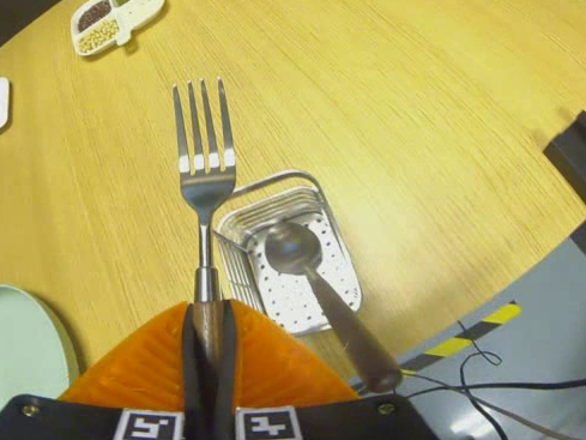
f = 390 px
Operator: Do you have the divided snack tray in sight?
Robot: yes
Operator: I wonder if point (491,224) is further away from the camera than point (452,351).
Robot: no
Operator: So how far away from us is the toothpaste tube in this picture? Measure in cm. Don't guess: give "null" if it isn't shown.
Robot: null
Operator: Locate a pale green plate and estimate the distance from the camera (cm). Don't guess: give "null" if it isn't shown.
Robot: (16,345), 33 centimeters
